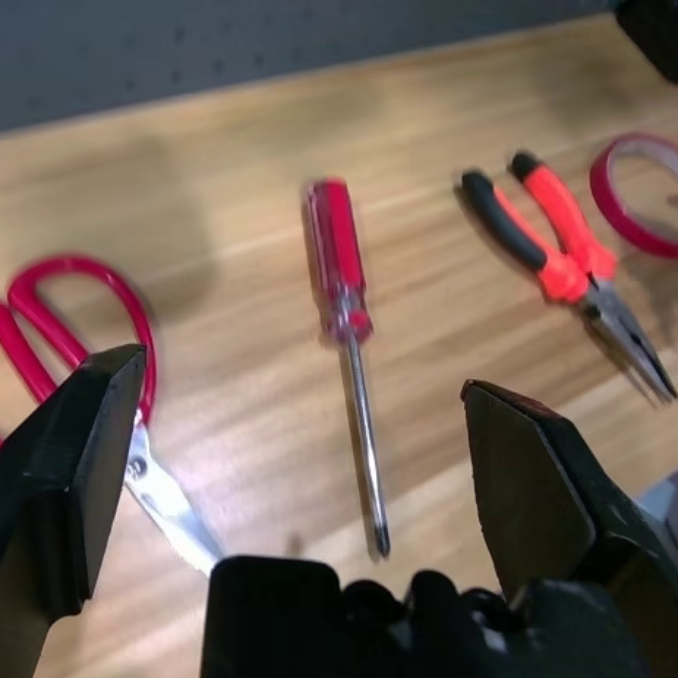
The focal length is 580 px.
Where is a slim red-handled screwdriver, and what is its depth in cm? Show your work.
Pixel: (349, 322)
Edges: (326, 181), (381, 555)
Size in the image = √((381 - 326)² + (555 - 181)²) = 378 px
True size ≈ 17.8 cm
Depth = focal length × true size / size in the image = 580 × 17.8 / 378 = 27.3 cm
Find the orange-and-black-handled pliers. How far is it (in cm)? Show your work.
Pixel: (576, 274)
Edges: (553, 301), (609, 251)
Size in the image = √((609 - 553)² + (301 - 251)²) = 75 px
True size ≈ 3.8 cm
Depth = focal length × true size / size in the image = 580 × 3.8 / 75 = 29.4 cm
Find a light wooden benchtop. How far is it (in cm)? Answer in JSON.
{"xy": [179, 191], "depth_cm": 29.2}
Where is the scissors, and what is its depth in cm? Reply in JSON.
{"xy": [153, 486], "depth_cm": 22.7}
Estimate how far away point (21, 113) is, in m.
0.258
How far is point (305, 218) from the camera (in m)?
0.294
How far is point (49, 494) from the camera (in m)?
0.078
